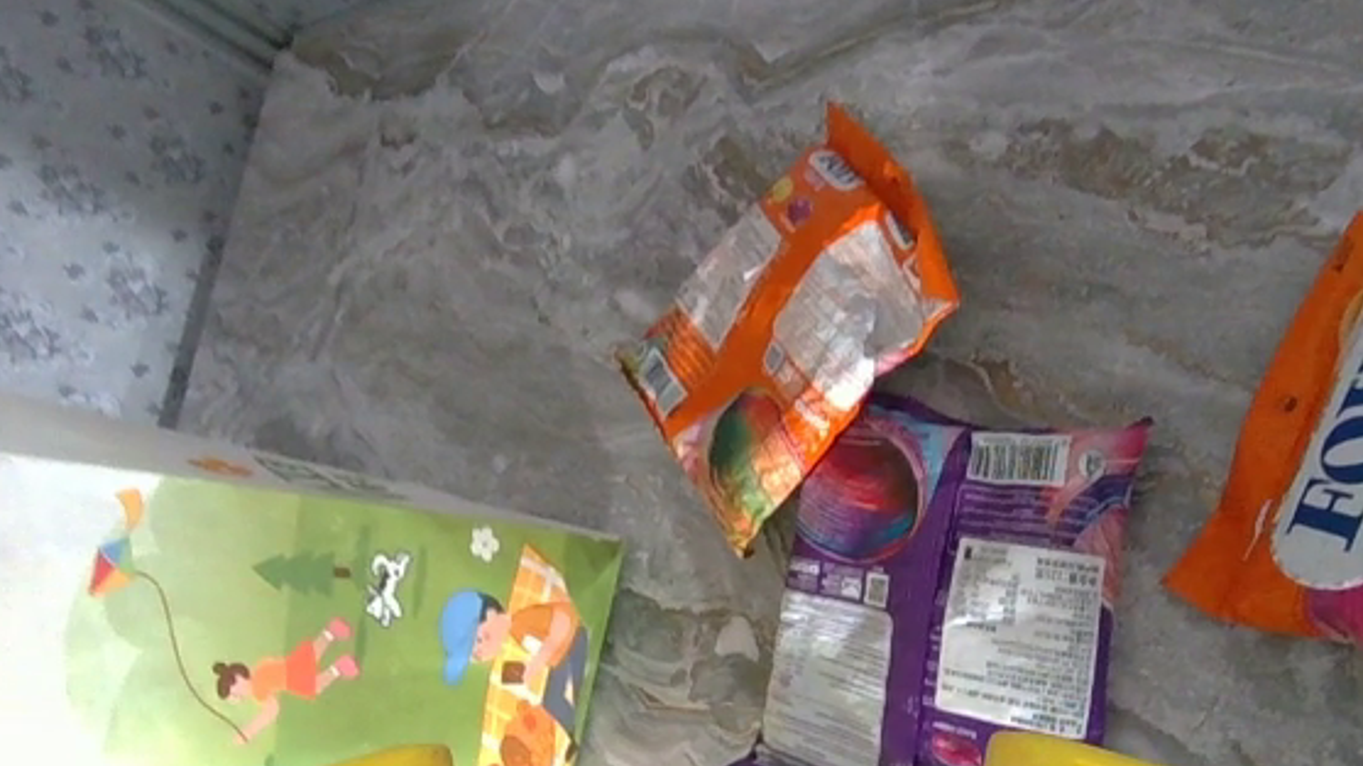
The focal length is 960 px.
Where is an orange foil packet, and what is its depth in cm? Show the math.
Position in the image: (794, 324)
Edge pixels: (679, 458), (915, 183)
Span in pixels = sqrt((915 - 679)^2 + (458 - 183)^2) = 362 px
Real span: about 15.0 cm
Depth = focal length * real span / span in pixels = 960 * 15.0 / 362 = 39.8 cm
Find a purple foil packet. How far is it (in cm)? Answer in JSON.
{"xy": [953, 617], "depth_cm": 32.6}
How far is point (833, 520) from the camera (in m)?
0.37
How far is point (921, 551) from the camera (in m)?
0.34
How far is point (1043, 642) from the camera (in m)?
0.31
